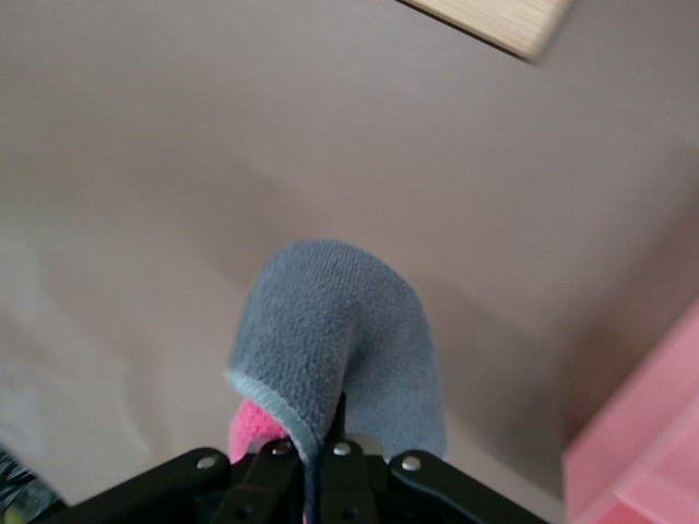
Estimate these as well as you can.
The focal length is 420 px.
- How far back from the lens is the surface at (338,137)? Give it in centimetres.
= 41.4
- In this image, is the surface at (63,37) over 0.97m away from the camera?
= no
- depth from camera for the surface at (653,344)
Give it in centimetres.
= 36.6
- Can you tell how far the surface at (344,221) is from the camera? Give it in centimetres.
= 43.1
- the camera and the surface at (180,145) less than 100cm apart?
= yes
